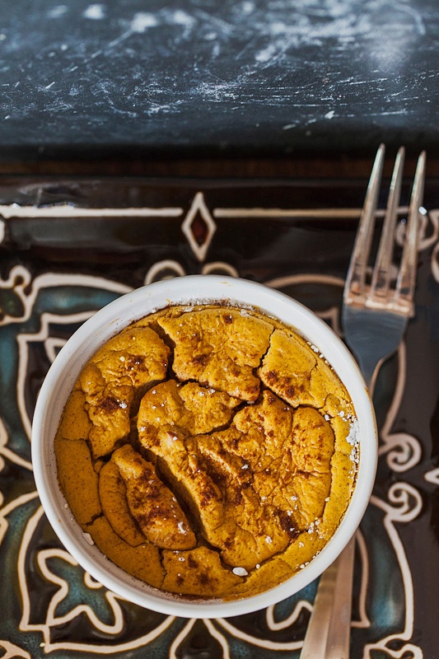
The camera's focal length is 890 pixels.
Quick check: width of the white ramekin? Give it in centimetres. Roughly is fine. Reply in plain English.
Answer: For the white ramekin, the width is 9 cm.
What is the distance between the camera and the white ramekin? Give it in centimetres. Roughly is fine. Reply in plain English.
Answer: The distance from the camera to the white ramekin comes out to 25 cm.
